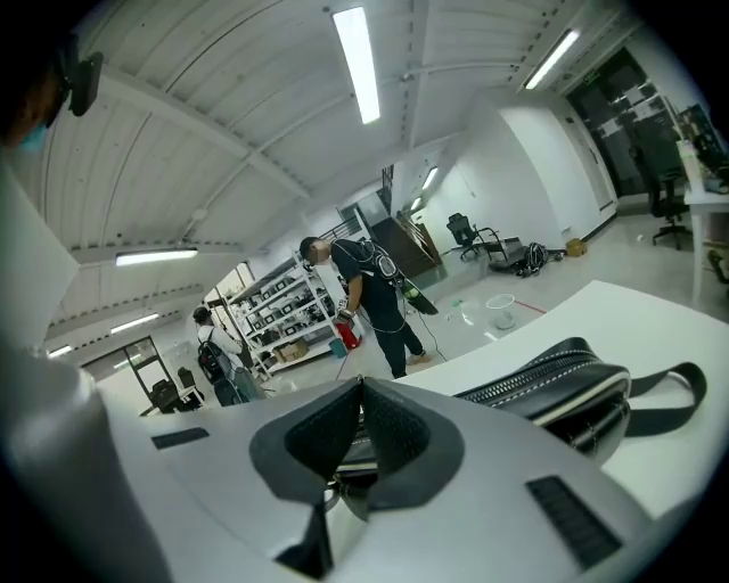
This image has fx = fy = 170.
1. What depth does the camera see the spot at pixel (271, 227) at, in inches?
approx. 118.6 inches
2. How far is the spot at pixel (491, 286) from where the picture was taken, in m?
approx. 2.292 metres
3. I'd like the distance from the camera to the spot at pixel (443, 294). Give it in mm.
approx. 3125 millimetres
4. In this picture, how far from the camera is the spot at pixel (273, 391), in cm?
approx. 255.0 centimetres
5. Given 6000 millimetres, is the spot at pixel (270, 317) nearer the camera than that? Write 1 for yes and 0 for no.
1
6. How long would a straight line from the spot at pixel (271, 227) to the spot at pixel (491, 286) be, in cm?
approx. 404.2 centimetres
